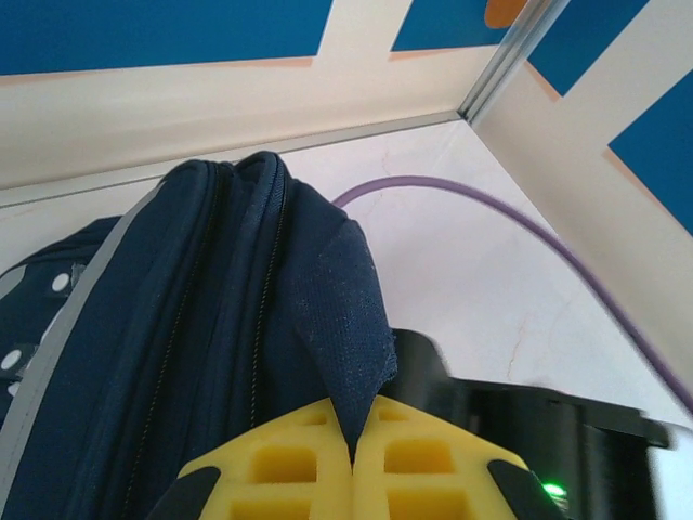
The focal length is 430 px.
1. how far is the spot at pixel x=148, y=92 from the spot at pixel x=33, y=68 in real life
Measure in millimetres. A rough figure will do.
roughly 107 millimetres
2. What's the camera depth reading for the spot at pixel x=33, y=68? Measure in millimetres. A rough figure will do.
roughly 389 millimetres
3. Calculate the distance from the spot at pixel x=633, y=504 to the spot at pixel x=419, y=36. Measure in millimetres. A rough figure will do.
roughly 619 millimetres
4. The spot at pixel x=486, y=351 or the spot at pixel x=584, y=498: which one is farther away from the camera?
the spot at pixel x=486, y=351
